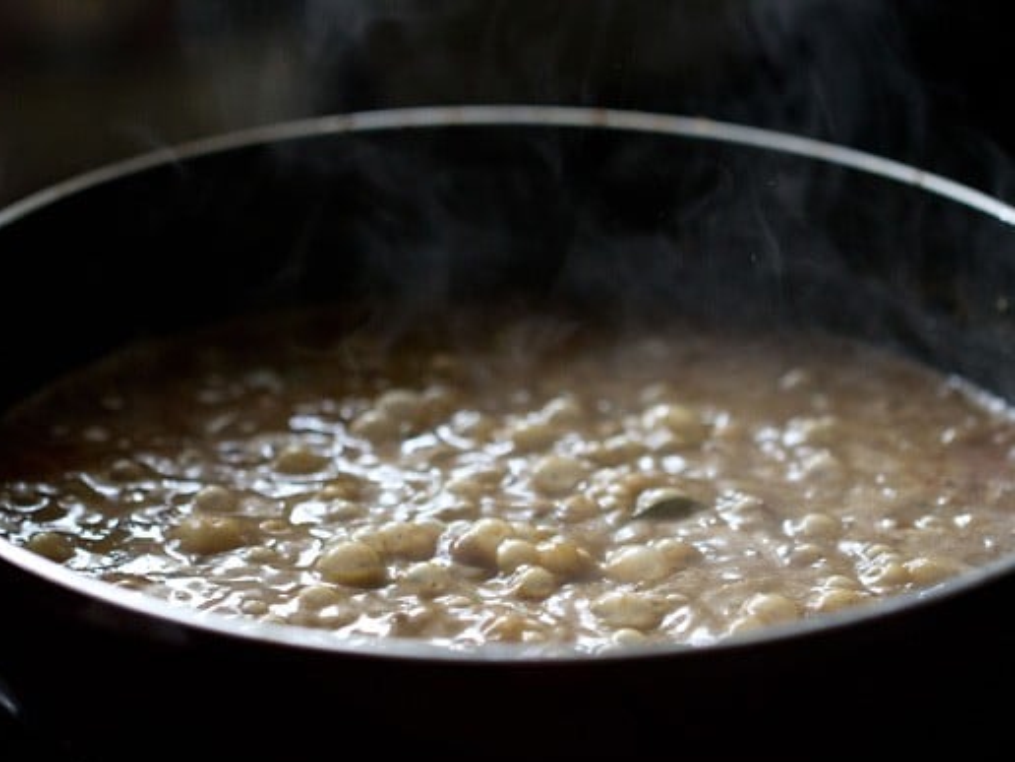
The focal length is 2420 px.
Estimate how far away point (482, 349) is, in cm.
50.3
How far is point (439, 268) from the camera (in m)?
0.522
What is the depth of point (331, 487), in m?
0.442
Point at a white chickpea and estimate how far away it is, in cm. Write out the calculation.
Pixel: (209, 534)
Edges: (172, 536), (246, 532)
Span in pixels = √((246 − 172)² + (536 − 532)²) = 74 px
True span ≈ 1.3 cm
Distance from the camera = focal length × true span ÷ span in pixels = 2420 × 1.3 ÷ 74 = 42.5 cm
